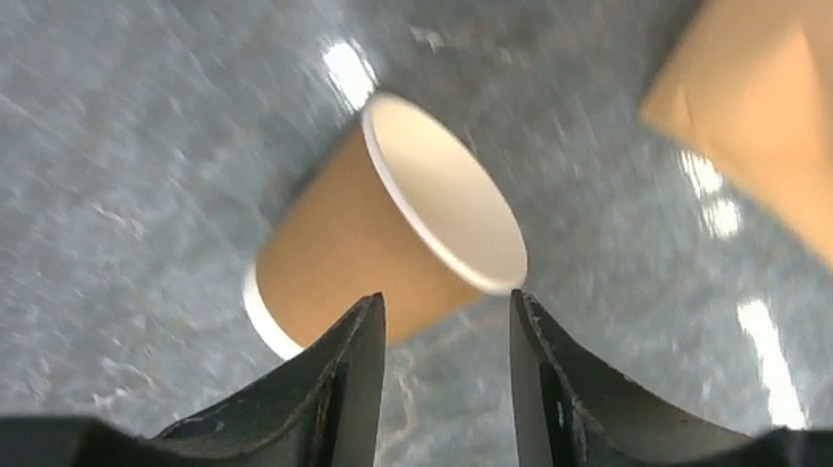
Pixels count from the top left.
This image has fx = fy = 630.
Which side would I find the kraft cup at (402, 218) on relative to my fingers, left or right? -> Left
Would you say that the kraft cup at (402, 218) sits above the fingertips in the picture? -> Yes
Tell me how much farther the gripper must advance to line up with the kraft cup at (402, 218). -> 51mm
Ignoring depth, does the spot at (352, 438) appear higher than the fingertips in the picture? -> No
